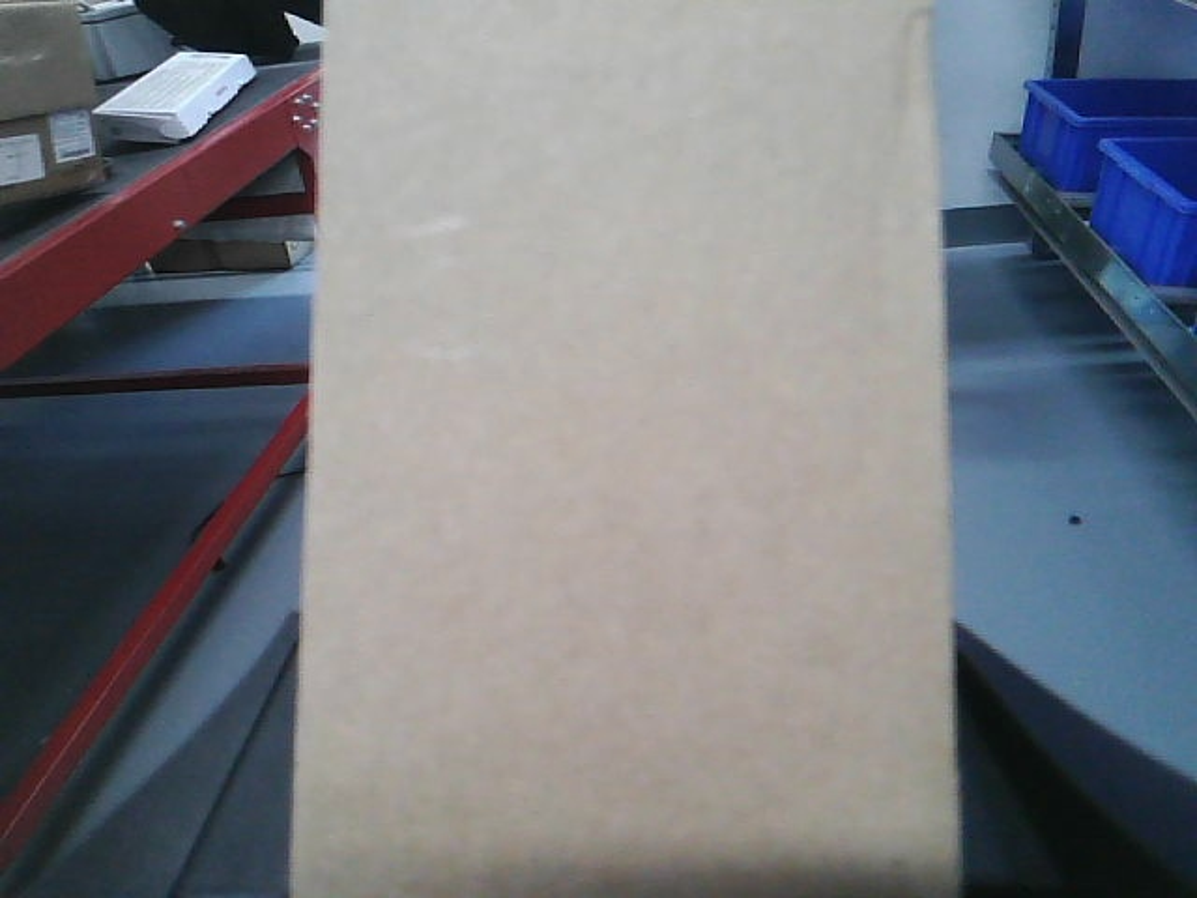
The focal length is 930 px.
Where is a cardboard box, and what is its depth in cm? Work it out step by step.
Pixel: (627, 431)
Opposite edges: (309, 449), (947, 449)
Size in pixels = 947 - 309 = 638 px
Physical size ≈ 5.0 cm
Distance from the camera = focal length * physical size / size in pixels = 930 * 5.0 / 638 = 7.3 cm
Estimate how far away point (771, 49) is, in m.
0.073
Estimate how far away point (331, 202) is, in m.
0.073
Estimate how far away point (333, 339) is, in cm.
7.4
